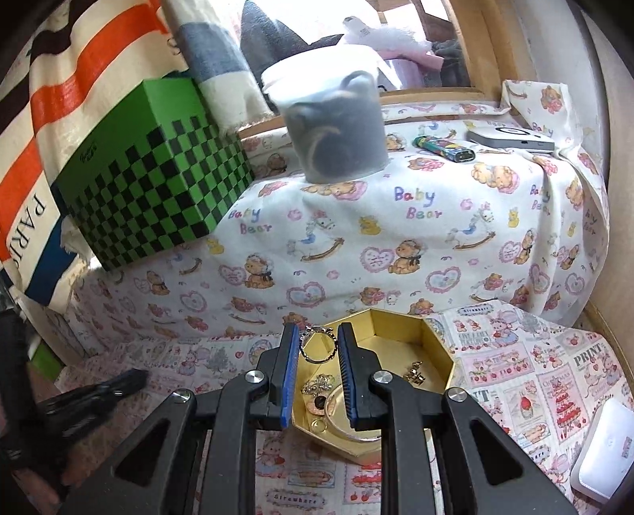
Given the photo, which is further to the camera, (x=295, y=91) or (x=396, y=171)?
(x=396, y=171)

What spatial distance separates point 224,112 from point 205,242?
117 millimetres

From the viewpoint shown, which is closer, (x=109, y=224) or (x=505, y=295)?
(x=109, y=224)

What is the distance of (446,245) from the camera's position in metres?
0.185

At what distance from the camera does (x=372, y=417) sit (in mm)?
64

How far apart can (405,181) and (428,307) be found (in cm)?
13.6

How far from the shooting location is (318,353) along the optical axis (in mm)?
210

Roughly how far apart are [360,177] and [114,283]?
32.8 centimetres

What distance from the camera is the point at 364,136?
0.167m

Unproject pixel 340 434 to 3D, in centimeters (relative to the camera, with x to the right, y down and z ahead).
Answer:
(1.8, 13.4, 15.1)

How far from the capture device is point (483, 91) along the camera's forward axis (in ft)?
0.728

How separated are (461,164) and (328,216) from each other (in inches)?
4.53

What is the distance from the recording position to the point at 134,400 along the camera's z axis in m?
0.205

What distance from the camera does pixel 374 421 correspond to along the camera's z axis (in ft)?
0.211

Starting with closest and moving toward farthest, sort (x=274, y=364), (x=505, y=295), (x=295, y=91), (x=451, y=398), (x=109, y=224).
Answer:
1. (x=451, y=398)
2. (x=274, y=364)
3. (x=295, y=91)
4. (x=109, y=224)
5. (x=505, y=295)

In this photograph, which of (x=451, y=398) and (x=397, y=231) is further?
(x=397, y=231)

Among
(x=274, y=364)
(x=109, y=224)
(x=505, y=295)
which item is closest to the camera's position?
(x=274, y=364)

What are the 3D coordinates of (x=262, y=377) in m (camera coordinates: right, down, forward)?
(-0.019, 0.041, 0.077)

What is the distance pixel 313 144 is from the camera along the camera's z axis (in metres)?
0.173

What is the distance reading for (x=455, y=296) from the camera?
219 mm

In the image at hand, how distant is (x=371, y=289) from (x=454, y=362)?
10.3 cm

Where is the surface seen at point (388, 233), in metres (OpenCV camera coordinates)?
(0.055, -0.019, 0.185)

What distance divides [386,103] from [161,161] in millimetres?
251
